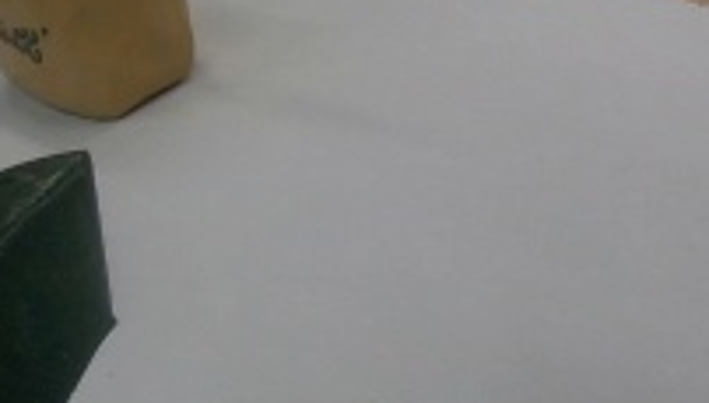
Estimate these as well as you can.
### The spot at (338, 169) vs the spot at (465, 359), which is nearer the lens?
The spot at (465, 359)

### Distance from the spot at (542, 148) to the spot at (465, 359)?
About 10.4cm

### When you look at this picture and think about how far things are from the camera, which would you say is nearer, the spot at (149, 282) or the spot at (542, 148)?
The spot at (149, 282)

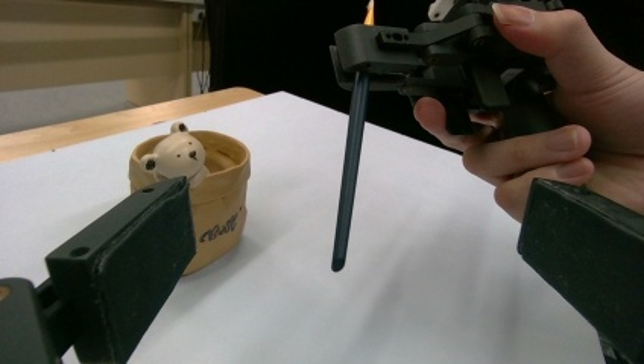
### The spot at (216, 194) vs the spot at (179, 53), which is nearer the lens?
The spot at (216, 194)

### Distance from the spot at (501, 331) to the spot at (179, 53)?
About 194.9cm

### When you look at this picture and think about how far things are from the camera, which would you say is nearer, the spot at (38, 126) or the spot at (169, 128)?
The spot at (169, 128)

